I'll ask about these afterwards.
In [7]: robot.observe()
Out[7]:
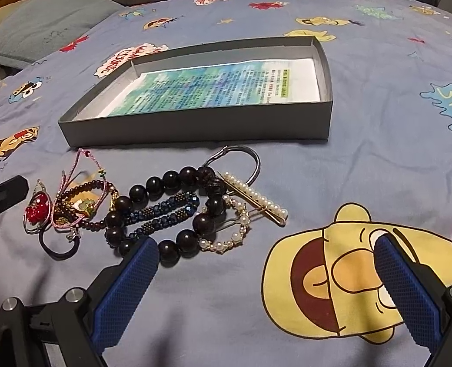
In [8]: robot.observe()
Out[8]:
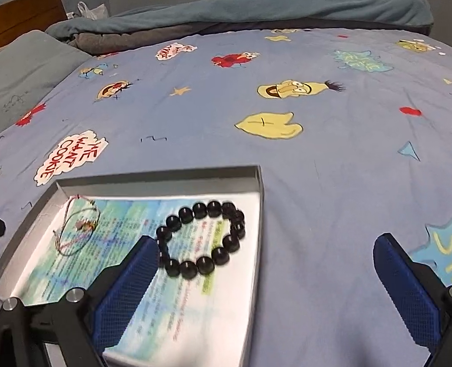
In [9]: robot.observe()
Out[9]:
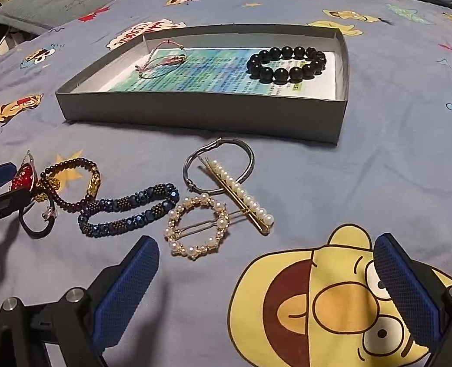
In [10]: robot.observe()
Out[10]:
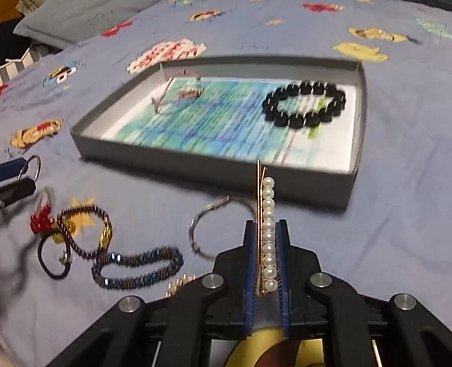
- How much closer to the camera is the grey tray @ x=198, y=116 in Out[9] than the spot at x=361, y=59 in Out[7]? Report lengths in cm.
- 12.0 cm
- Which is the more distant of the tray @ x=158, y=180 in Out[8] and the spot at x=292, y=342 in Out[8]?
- the tray @ x=158, y=180 in Out[8]
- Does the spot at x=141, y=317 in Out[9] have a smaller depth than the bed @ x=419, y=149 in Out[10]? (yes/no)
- yes
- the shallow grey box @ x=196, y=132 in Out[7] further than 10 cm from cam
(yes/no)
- yes
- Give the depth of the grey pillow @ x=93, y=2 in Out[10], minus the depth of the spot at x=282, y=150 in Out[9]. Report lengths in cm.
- 60.6 cm
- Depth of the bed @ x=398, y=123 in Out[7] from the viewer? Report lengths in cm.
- approx. 21.2 cm
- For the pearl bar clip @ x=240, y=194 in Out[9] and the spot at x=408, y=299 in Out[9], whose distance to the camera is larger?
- the pearl bar clip @ x=240, y=194 in Out[9]
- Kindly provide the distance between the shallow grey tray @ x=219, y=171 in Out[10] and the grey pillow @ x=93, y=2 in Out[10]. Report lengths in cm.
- approx. 106.2 cm
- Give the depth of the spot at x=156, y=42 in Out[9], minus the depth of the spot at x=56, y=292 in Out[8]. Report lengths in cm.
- 13.7 cm
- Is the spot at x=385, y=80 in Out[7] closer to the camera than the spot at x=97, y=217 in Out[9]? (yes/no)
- no
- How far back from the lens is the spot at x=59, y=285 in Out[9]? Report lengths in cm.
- approx. 14.4 cm
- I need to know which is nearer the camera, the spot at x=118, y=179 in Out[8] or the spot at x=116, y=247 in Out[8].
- the spot at x=116, y=247 in Out[8]
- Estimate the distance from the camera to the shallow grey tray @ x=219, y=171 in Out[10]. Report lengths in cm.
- approx. 19.1 cm
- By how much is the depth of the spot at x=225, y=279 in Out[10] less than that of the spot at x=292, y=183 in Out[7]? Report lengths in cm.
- 10.2 cm
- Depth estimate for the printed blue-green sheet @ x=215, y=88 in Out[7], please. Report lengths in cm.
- approx. 31.5 cm
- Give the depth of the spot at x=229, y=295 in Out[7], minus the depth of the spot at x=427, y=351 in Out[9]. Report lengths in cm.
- 6.4 cm
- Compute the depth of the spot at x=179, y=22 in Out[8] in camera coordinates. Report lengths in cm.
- approx. 95.9 cm
